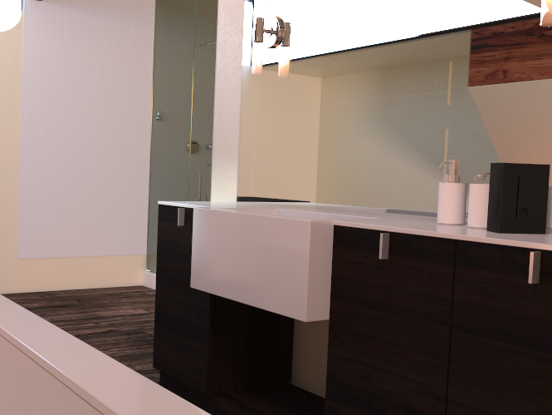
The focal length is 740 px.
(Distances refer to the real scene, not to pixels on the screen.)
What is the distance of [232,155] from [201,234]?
0.77 meters

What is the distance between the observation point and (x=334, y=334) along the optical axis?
1965 millimetres

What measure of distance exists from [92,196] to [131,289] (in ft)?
2.64

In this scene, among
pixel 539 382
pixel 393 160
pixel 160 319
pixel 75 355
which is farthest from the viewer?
pixel 160 319

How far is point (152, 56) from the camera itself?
19.7 feet

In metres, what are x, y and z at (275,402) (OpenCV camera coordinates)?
(0.00, 0.65, 2.48)

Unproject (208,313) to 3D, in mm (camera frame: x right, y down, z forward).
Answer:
(-229, 359, 2493)

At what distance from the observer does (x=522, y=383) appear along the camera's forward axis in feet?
4.92

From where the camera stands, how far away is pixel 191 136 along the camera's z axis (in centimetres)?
549

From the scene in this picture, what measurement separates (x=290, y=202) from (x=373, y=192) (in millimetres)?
436

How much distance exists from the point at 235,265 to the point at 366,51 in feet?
2.69

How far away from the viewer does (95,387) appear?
1.04 metres

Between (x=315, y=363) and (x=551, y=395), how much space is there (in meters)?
1.26

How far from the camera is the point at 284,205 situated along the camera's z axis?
2.75 m

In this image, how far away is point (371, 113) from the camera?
93.6 inches

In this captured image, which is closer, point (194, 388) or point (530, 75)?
point (530, 75)

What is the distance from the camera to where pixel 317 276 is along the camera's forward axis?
194 cm

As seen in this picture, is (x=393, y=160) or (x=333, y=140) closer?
(x=393, y=160)

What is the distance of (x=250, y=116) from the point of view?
2.94 meters

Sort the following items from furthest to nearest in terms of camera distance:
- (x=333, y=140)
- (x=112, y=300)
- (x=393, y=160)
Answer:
(x=112, y=300) > (x=333, y=140) > (x=393, y=160)

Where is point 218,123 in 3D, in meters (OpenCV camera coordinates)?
(-0.25, -0.36, 3.17)

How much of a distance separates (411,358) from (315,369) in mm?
932

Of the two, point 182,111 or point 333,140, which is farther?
point 182,111
